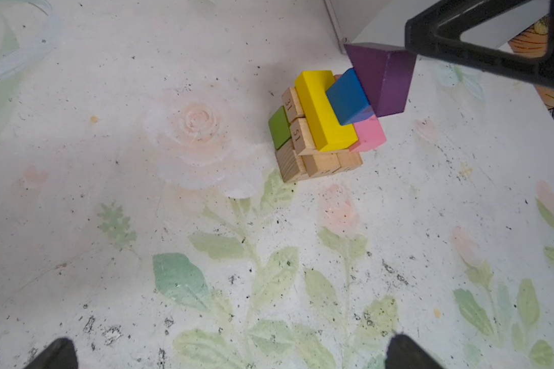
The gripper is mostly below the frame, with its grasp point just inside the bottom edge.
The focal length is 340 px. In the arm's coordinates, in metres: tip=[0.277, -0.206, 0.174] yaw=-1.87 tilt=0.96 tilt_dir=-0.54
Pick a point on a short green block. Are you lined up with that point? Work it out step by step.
Short green block: pixel (279, 128)
Going straight down, the gripper lands at: (152, 351)
Gap right in the image ≈ 0.097 m
Gap up in the image ≈ 0.171 m
Image right, in the arm's axes = (cos(yaw), sin(yaw)) = (cos(-1.87), sin(-1.87)) = (-0.295, -0.956)
Image up, in the arm's axes = (-sin(yaw), cos(yaw)) = (0.956, -0.295)
Move = gap right × image right + gap up × image up = 0.097 × (-0.295, -0.956) + 0.171 × (0.956, -0.295) = (0.135, -0.143) m
Goal = tip + move = (0.277, -0.206) + (0.135, -0.143) = (0.412, -0.349) m
Length of the move = √(0.135² + (-0.143)²) = 0.197 m
Lined up (within 0.02 m)? 0.197 ≥ 0.02, so no
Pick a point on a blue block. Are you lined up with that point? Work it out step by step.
Blue block: pixel (349, 98)
Going straight down, the gripper lands at: (152, 351)
Gap right in the image ≈ 0.115 m
Gap up in the image ≈ 0.155 m
Image right, in the arm's axes = (cos(yaw), sin(yaw)) = (cos(-1.87), sin(-1.87)) = (-0.295, -0.956)
Image up, in the arm's axes = (-sin(yaw), cos(yaw)) = (0.956, -0.295)
Move = gap right × image right + gap up × image up = 0.115 × (-0.295, -0.956) + 0.155 × (0.956, -0.295) = (0.114, -0.156) m
Goal = tip + move = (0.277, -0.206) + (0.114, -0.156) = (0.391, -0.362) m
Length of the move = √(0.114² + (-0.156)²) = 0.193 m
Lined up (within 0.02 m)? 0.193 ≥ 0.02, so no
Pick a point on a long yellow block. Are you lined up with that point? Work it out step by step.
Long yellow block: pixel (322, 113)
Going straight down, the gripper lands at: (152, 351)
Gap right in the image ≈ 0.104 m
Gap up in the image ≈ 0.151 m
Image right, in the arm's axes = (cos(yaw), sin(yaw)) = (cos(-1.87), sin(-1.87)) = (-0.295, -0.956)
Image up, in the arm's axes = (-sin(yaw), cos(yaw)) = (0.956, -0.295)
Move = gap right × image right + gap up × image up = 0.104 × (-0.295, -0.956) + 0.151 × (0.956, -0.295) = (0.114, -0.144) m
Goal = tip + move = (0.277, -0.206) + (0.114, -0.144) = (0.391, -0.350) m
Length of the move = √(0.114² + (-0.144)²) = 0.184 m
Lined up (within 0.02 m)? 0.184 ≥ 0.02, so no
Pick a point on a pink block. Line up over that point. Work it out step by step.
Pink block: pixel (371, 135)
Going straight down, the gripper lands at: (152, 351)
Gap right in the image ≈ 0.148 m
Gap up in the image ≈ 0.142 m
Image right, in the arm's axes = (cos(yaw), sin(yaw)) = (cos(-1.87), sin(-1.87)) = (-0.295, -0.956)
Image up, in the arm's axes = (-sin(yaw), cos(yaw)) = (0.956, -0.295)
Move = gap right × image right + gap up × image up = 0.148 × (-0.295, -0.956) + 0.142 × (0.956, -0.295) = (0.092, -0.183) m
Goal = tip + move = (0.277, -0.206) + (0.092, -0.183) = (0.369, -0.389) m
Length of the move = √(0.092² + (-0.183)²) = 0.205 m
Already lined up (within 0.02 m)? 0.205 ≥ 0.02, so no
